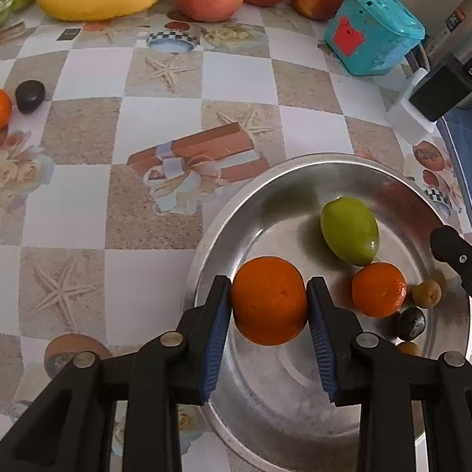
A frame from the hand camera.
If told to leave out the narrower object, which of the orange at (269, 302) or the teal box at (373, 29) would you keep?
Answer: The teal box
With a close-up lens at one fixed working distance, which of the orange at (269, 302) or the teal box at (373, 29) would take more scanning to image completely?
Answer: The teal box
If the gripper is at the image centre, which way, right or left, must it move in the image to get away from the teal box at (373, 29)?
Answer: Left
